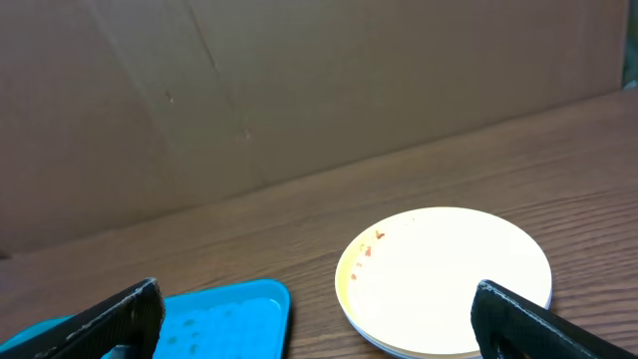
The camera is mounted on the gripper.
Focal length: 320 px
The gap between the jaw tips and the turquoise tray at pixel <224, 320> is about 31 cm.
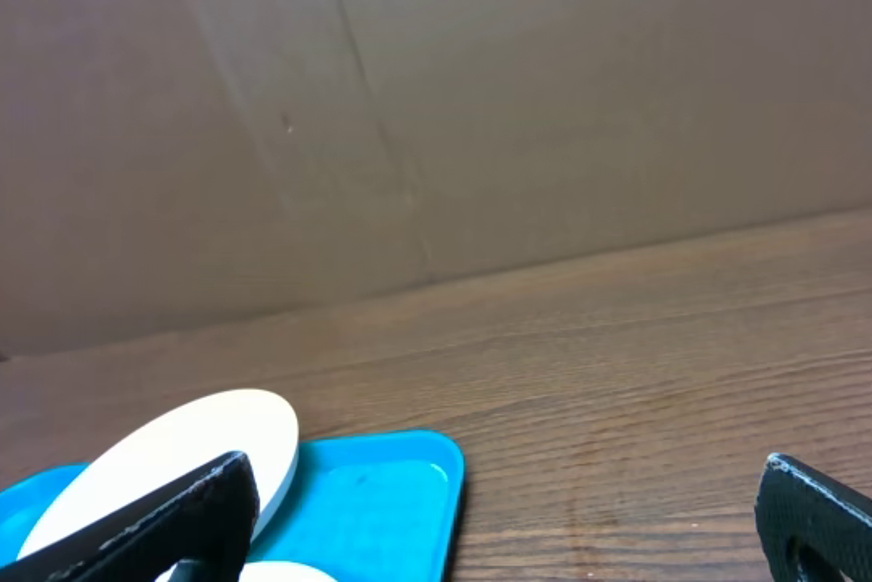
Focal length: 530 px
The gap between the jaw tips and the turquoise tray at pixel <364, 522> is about 28 cm.
